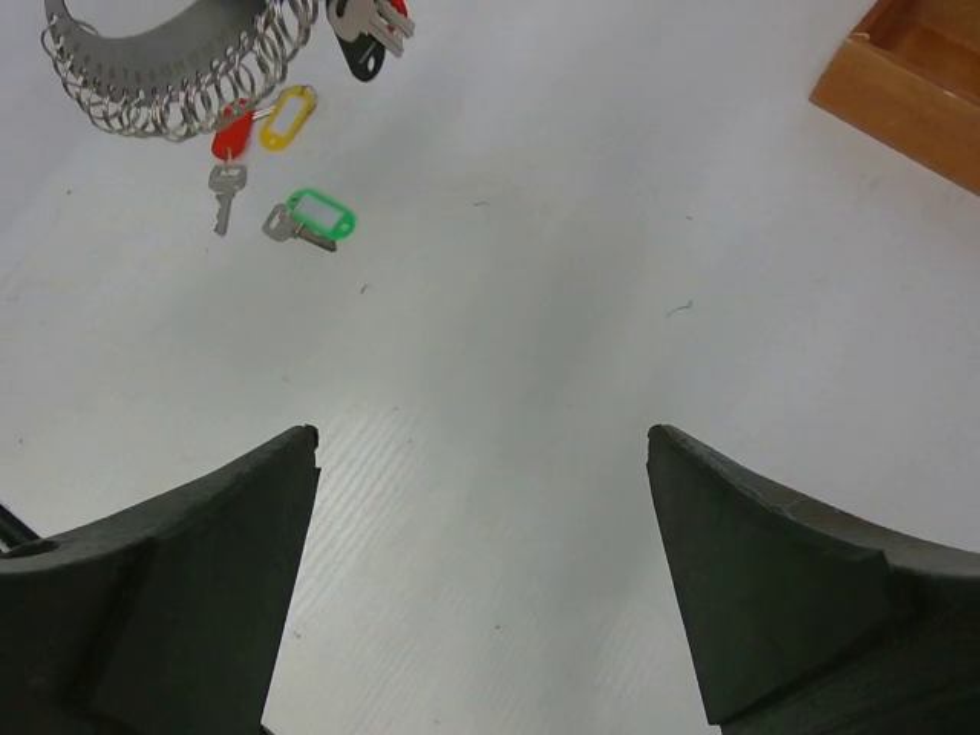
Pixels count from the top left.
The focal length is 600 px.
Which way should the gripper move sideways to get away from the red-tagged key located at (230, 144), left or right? right
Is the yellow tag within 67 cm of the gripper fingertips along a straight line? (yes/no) yes
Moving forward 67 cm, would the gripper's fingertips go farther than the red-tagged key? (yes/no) yes
